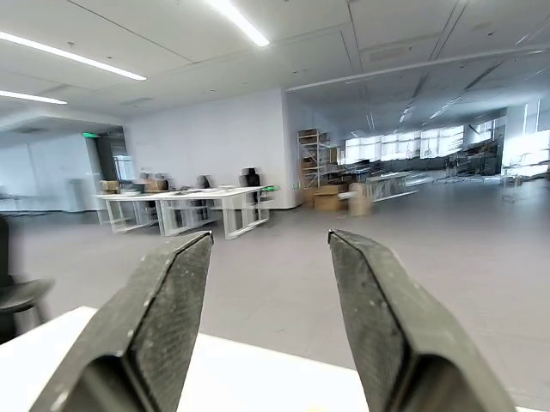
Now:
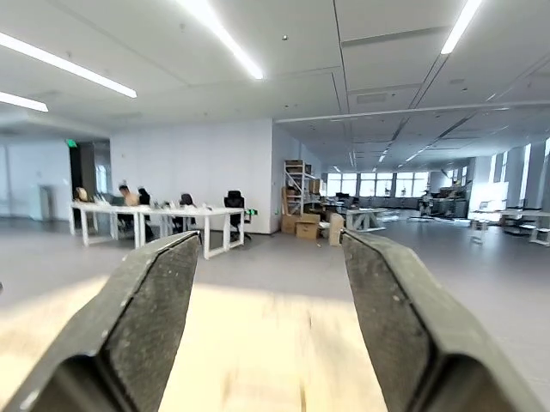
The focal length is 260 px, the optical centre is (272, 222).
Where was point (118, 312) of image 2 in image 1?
on the gripper
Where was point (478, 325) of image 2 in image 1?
on the gripper
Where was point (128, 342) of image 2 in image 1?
on the gripper
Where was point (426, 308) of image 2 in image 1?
on the gripper
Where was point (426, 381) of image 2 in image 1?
on the gripper
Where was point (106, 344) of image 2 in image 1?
on the gripper
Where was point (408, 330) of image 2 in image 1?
on the gripper
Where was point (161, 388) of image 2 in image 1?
on the gripper
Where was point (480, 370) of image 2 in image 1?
on the gripper
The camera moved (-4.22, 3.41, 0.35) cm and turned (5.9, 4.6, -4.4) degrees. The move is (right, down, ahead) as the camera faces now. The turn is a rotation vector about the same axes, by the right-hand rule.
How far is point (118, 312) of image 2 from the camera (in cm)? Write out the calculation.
In image 1: it moves with the camera, so can't triangulate
Estimated depth ~ 5.6 cm
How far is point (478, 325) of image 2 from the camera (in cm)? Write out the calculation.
In image 1: it moves with the camera, so can't triangulate
Estimated depth ~ 5.2 cm
